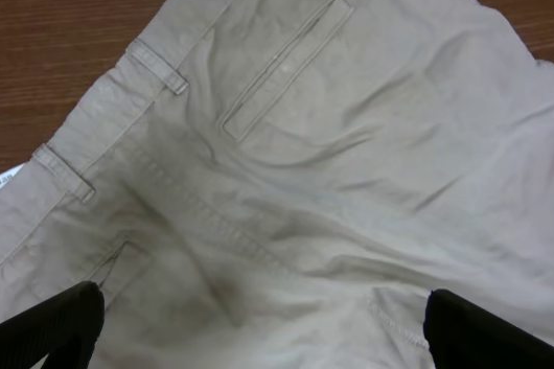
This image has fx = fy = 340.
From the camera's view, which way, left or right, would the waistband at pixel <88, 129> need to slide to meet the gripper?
Right
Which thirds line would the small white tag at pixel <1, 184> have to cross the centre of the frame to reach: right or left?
Right
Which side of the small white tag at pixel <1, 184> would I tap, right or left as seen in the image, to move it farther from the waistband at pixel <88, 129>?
Right
